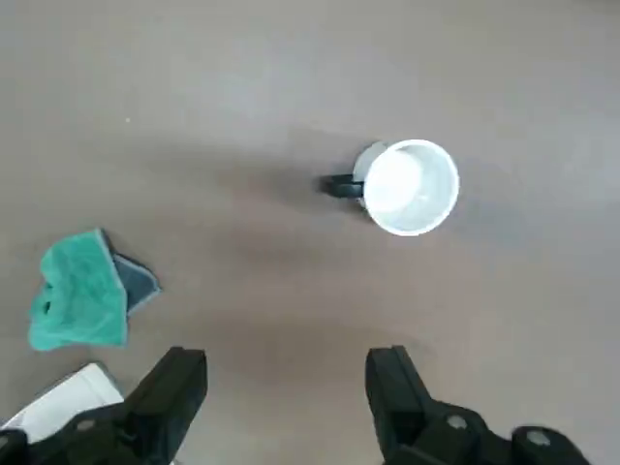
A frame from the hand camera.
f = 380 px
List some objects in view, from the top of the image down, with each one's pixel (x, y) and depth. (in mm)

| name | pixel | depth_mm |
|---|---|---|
| white mug | [408, 188] | 442 |
| green cloth | [82, 299] | 415 |

